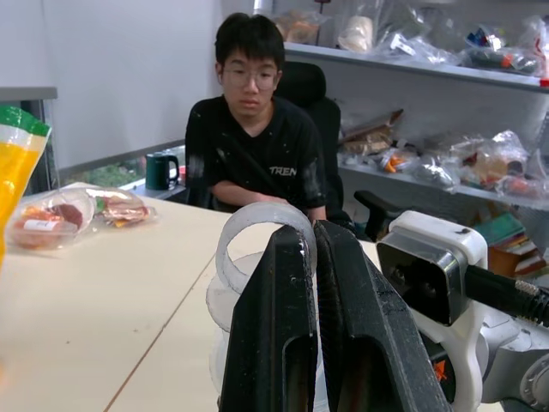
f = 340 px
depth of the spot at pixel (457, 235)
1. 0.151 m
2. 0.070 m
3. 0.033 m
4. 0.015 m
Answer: 1. 0.151 m
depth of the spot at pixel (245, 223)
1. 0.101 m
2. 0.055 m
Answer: 1. 0.101 m
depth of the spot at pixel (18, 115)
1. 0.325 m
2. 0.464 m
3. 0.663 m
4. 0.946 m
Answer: 1. 0.325 m
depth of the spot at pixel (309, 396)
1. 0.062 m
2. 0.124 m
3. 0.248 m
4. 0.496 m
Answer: 1. 0.062 m
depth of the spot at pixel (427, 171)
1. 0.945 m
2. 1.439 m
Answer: 2. 1.439 m
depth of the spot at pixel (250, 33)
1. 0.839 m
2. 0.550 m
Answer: 1. 0.839 m
